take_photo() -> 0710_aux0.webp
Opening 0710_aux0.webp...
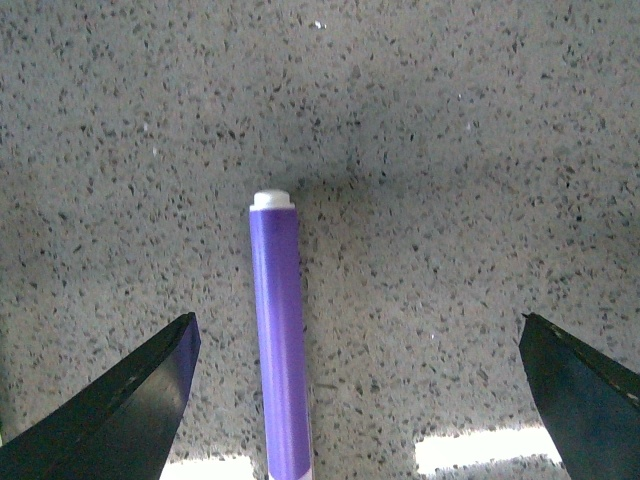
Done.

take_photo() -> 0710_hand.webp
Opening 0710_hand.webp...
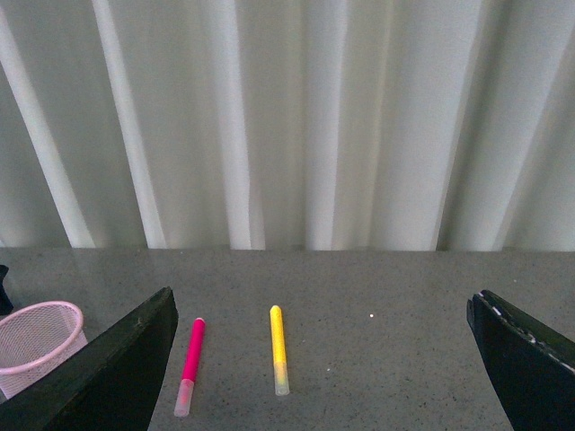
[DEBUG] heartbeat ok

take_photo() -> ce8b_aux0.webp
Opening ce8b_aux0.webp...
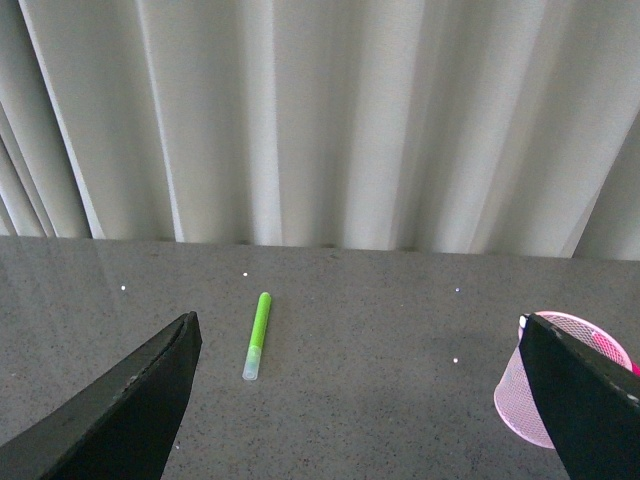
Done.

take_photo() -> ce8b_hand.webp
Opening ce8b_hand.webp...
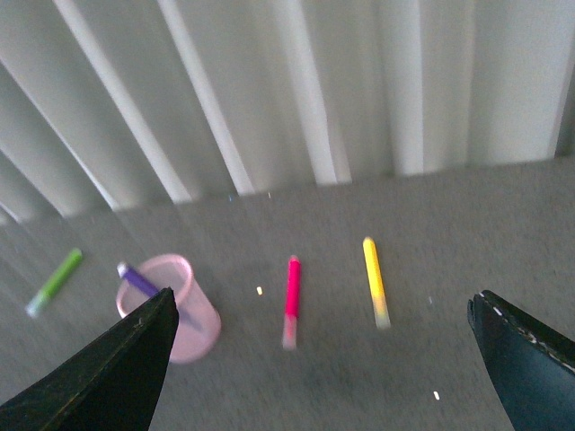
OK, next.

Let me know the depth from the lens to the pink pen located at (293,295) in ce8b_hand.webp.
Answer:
Approximately 45.4 centimetres.
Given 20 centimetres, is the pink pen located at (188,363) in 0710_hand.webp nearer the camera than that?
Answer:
no
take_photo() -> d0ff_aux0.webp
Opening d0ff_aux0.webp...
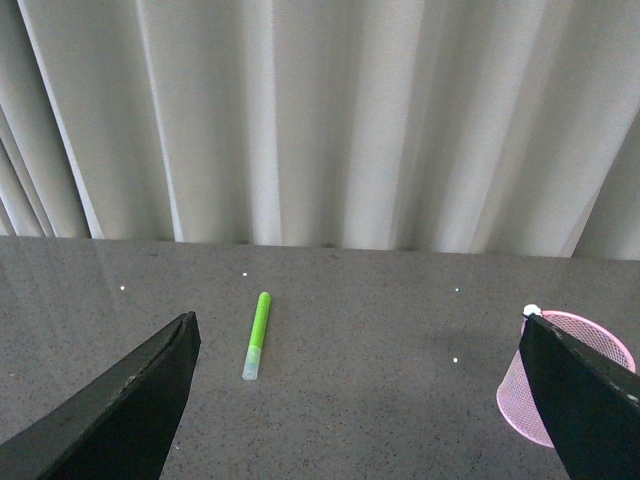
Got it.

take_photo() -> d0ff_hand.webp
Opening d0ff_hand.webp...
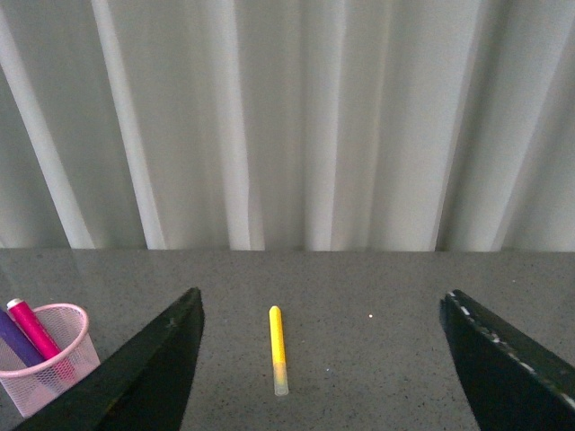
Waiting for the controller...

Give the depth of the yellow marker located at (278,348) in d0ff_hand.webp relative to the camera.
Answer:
It's roughly 43.4 centimetres from the lens.
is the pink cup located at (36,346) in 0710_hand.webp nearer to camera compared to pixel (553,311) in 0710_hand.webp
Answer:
yes
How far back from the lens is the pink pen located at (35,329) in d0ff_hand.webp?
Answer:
It's about 35.4 centimetres away.
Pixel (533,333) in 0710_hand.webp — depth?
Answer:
It's about 7.7 centimetres away.
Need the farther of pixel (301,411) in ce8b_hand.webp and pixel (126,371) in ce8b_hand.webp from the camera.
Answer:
Pixel (301,411) in ce8b_hand.webp, I'd say.
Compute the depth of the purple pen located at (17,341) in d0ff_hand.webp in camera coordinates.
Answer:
About 34.1 centimetres from the camera.
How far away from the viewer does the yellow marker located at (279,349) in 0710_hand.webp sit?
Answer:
The camera is 43.4 centimetres from the yellow marker located at (279,349) in 0710_hand.webp.
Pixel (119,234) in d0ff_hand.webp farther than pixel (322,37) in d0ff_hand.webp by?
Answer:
That's about 20.8 centimetres.
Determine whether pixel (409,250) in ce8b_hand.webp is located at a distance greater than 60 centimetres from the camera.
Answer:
no
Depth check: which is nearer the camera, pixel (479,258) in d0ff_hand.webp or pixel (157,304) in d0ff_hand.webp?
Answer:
Pixel (157,304) in d0ff_hand.webp, by the look of it.
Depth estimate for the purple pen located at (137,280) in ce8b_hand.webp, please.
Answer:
The depth is 39.5 centimetres.
